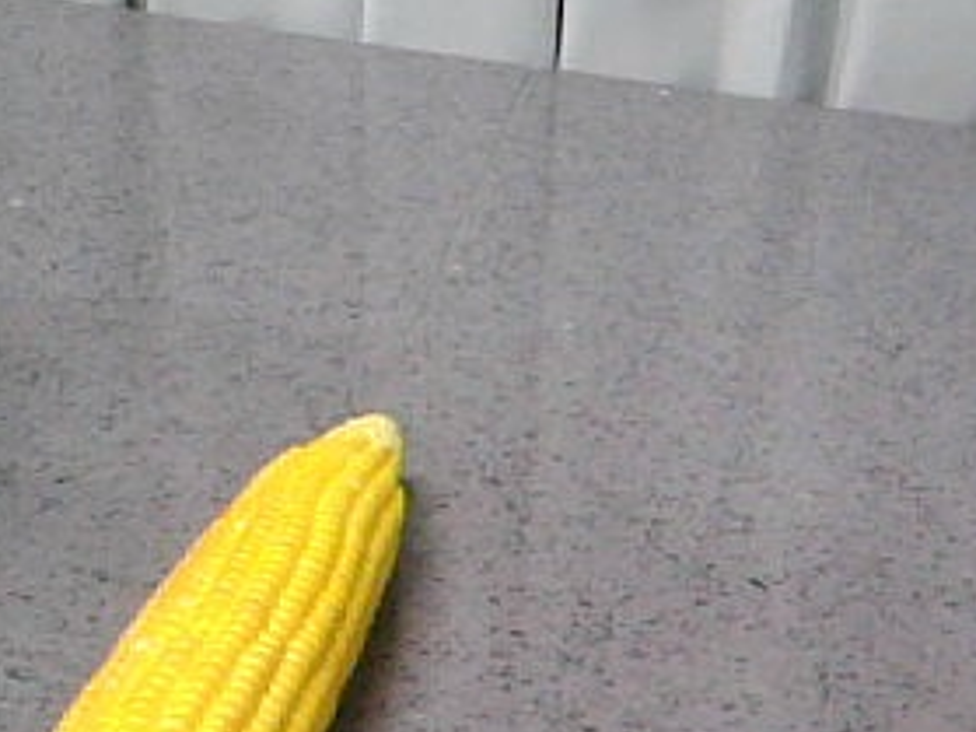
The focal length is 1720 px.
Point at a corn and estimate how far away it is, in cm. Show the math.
Location: (211, 698)
Endpoints: (159, 591), (337, 702)
Span in pixels = sqrt((337 - 159)^2 + (702 - 591)^2) = 210 px
True span: about 4.7 cm
Distance = focal length * true span / span in pixels = 1720 * 4.7 / 210 = 38.5 cm
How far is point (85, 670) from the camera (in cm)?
42.8
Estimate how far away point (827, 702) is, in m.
0.444
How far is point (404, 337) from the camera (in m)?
0.577
